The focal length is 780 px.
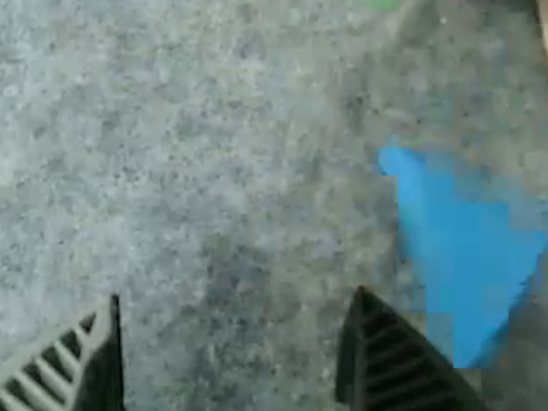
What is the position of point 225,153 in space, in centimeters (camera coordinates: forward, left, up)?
(14.6, 0.9, 1.0)

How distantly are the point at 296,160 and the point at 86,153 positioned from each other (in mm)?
39

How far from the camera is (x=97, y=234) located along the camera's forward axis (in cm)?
14.2

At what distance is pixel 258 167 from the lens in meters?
0.146

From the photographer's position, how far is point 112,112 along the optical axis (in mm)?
147

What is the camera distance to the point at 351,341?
0.119 meters

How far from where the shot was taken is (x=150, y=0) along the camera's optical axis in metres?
0.152

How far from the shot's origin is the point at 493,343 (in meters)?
0.139

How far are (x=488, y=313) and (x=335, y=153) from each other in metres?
0.039

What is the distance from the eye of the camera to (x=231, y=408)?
0.136m

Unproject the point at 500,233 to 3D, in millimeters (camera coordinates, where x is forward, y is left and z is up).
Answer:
(142, -39, -5)

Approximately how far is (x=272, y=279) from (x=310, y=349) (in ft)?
0.046

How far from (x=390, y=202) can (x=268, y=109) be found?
0.093ft

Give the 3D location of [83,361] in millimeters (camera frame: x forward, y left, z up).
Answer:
(105, 26, -22)

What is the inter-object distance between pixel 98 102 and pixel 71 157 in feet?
0.039

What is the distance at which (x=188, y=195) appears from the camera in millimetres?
144

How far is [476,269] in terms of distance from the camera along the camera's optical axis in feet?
0.457

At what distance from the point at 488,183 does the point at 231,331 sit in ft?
0.176
